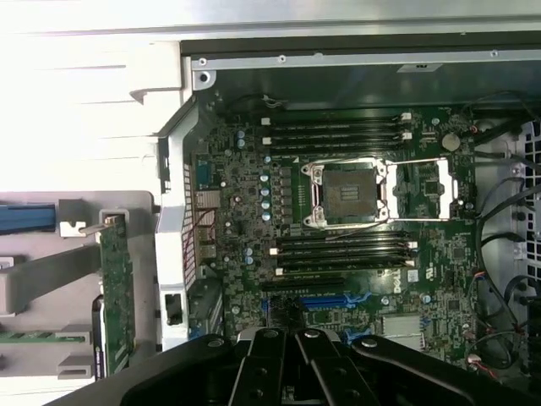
Input: I'd like to know which is nearer the camera: the spot at pixel (x=418, y=386) or the spot at pixel (x=412, y=101). Tell me briefly.
Output: The spot at pixel (x=418, y=386) is closer to the camera.
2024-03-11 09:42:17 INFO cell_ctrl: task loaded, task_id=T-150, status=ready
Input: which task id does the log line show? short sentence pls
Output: The log shows task id T-150.
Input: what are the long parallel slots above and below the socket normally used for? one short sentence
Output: They hold the computer's memory modules.
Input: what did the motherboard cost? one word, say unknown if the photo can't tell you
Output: Unknown
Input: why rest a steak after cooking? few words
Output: So it keeps its juices
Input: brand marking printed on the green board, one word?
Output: Dell
